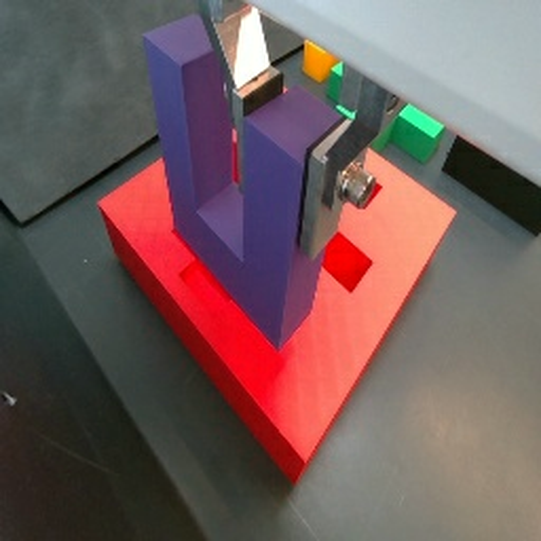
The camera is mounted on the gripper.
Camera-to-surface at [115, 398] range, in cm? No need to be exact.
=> 24
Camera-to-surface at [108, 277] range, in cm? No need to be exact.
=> 31
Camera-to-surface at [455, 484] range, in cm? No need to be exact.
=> 25
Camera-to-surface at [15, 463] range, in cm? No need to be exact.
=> 12
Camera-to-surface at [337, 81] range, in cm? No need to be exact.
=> 47
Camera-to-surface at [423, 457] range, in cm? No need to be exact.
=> 25
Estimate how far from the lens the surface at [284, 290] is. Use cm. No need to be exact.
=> 16
